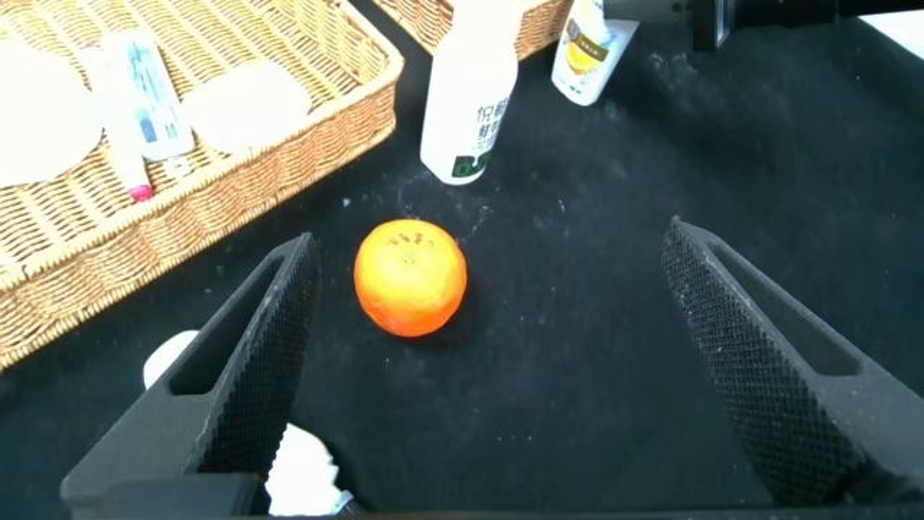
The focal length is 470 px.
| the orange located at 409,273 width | 6.8 cm |
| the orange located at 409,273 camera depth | 27.3 cm |
